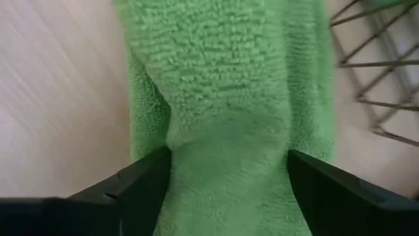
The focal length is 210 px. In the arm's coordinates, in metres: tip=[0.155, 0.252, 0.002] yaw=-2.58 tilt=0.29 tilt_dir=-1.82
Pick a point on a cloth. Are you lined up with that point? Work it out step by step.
Cloth: at (228, 148)
Going straight down, the gripper lands at: (231, 154)
Offset right in the image ≈ -0.004 m
Offset up in the image ≈ 0.006 m
Image right, in the arm's axes = (cos(yaw), sin(yaw)) = (cos(-2.58), sin(-2.58)) = (-0.846, -0.533)
Image up, in the arm's axes = (-sin(yaw), cos(yaw)) = (0.533, -0.846)
Move = offset right × image right + offset up × image up = -0.004 × (-0.846, -0.533) + 0.006 × (0.533, -0.846) = (0.007, -0.003) m
New position = tip + move = (0.155, 0.252) + (0.007, -0.003) = (0.162, 0.249) m
Distance to move = √(0.007² + (-0.003)²) = 0.008 m
Lined up (within 0.02 m)? 0.008 < 0.02, so yes
